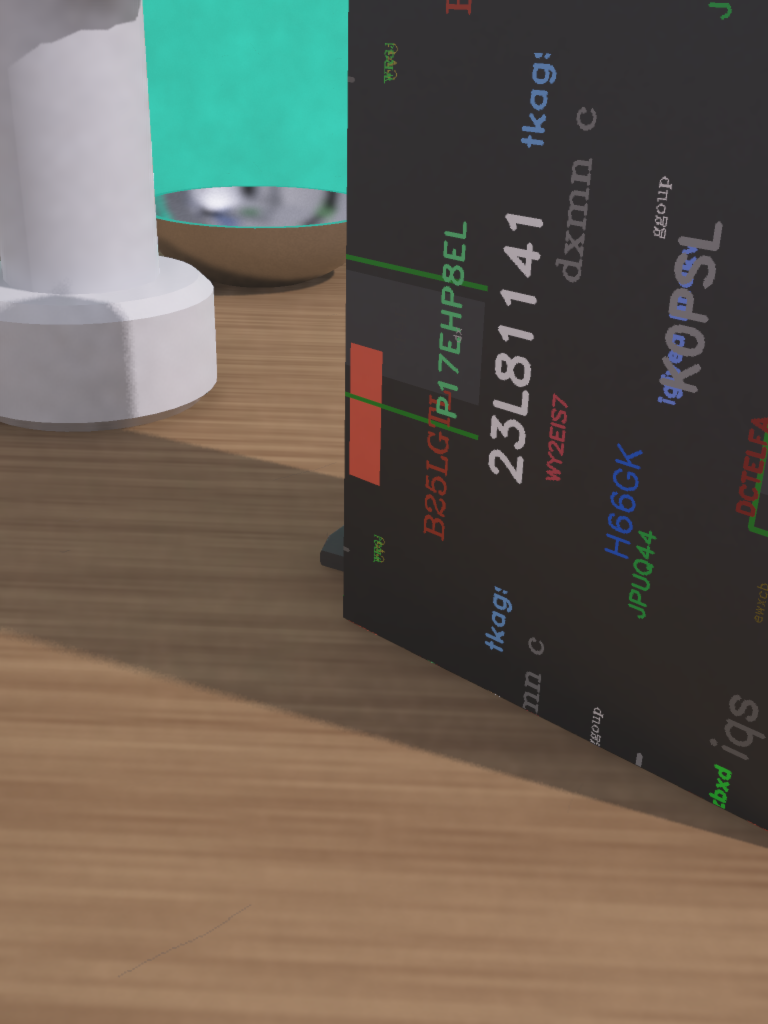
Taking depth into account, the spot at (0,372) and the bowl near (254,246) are 149 millimeters apart.
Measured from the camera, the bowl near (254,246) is 419 millimeters away.
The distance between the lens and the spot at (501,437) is 174 millimeters.
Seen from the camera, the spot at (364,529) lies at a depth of 203 millimeters.
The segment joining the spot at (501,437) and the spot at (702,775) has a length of 60 millimeters.
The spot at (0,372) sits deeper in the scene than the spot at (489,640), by 105 millimeters.
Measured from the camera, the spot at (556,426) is 167 millimeters away.
